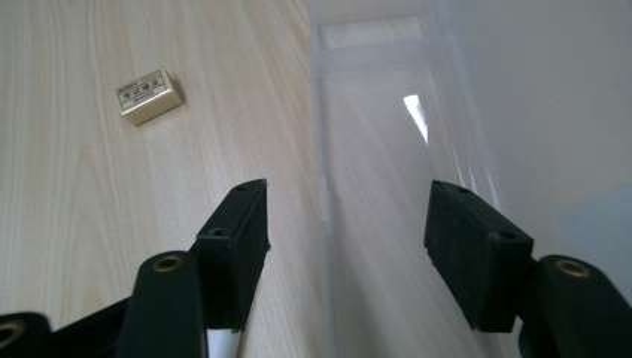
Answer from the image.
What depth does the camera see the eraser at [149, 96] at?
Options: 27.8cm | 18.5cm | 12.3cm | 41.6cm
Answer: 18.5cm
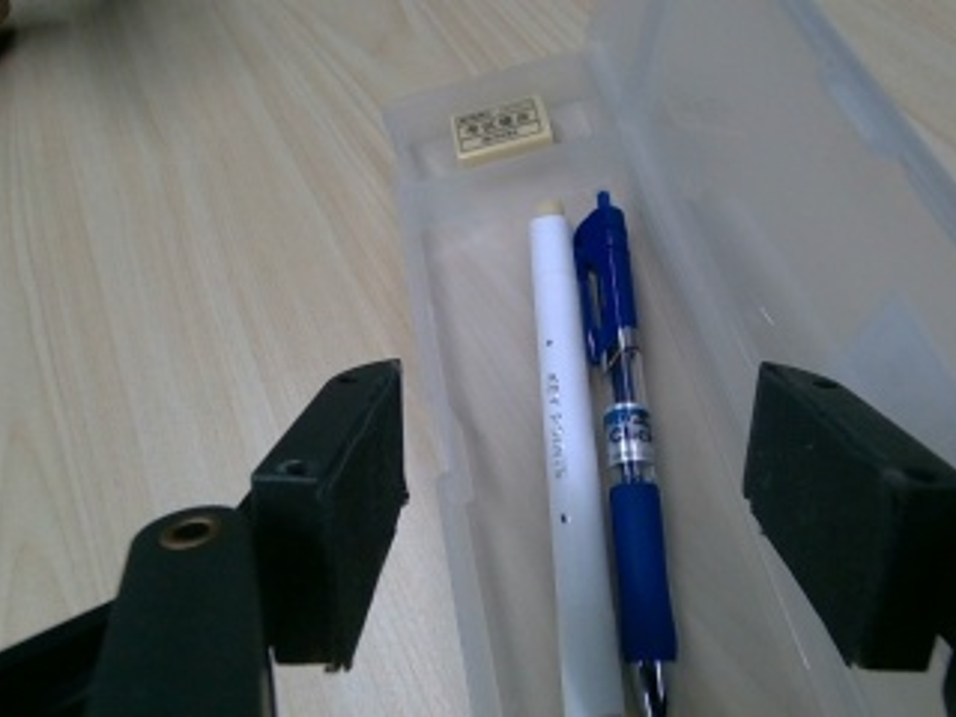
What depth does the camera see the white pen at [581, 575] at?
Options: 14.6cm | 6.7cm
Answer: 14.6cm
